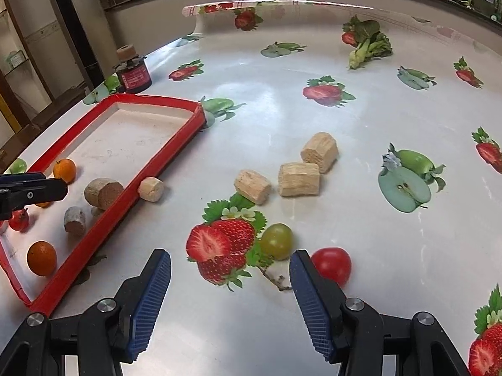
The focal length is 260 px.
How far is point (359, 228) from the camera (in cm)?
19.7
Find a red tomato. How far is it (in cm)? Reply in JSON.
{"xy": [19, 220], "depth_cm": 24.7}
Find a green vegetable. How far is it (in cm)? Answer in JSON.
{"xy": [369, 46], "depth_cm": 37.8}
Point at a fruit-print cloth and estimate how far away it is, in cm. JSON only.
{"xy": [423, 277], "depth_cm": 15.5}
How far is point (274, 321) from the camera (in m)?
0.164
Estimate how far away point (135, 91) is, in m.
0.438
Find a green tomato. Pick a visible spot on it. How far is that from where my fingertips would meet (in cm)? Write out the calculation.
Where the fingertips would meet: pixel (230, 259), depth ~ 12.9 cm
Green tomato: pixel (276, 241), depth ~ 18.4 cm
Forward = object depth - fingertip depth = 18.4 - 12.9 = 5.5 cm
Right of the fingertips ~ 3.4 cm
Down from the fingertips ~ 0.2 cm
Straight-line distance = sqrt(forward**2 + right**2 + down**2) = sqrt(5.5**2 + 3.4**2 + 0.2**2) = 6.5 cm
